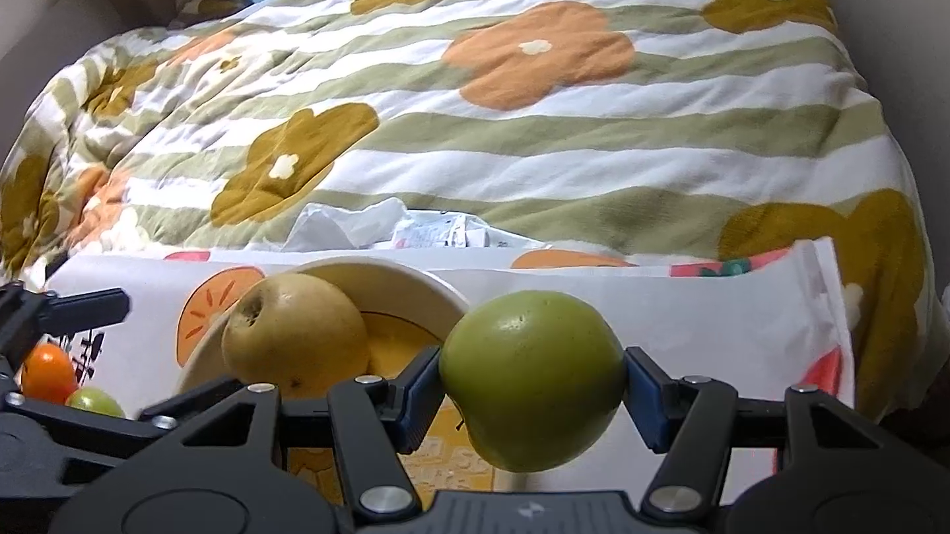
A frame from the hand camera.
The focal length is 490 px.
Operator: depth of the green apple at [531, 369]
Round it. Tell me briefly.
Robot: About 4 inches.
Operator: the green apple at [531, 369] broader than 0.8 inches
True or false?
Robot: True.
